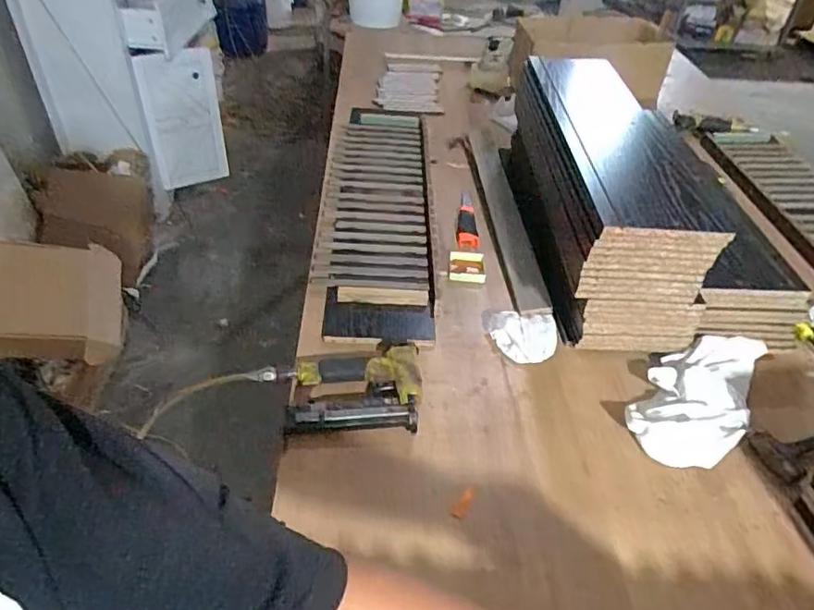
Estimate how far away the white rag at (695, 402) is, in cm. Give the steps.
Opposite edges: (624, 410), (750, 410)
Actual span across the line of sight ≈ 18.7 cm
Span in the image = 750 - 624 = 126 px
Focal length ≈ 570 px
Depth = focal length × actual span / span in the image = 570 × 18.7 / 126 = 84.6 cm
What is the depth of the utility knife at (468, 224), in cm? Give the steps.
Opposite edges: (463, 193), (468, 248)
Actual span across the line of sight ≈ 11.4 cm
Span in the image = √((468 - 463)² + (248 - 193)²) = 55 px
Depth = focal length × actual span / span in the image = 570 × 11.4 / 55 = 118.1 cm
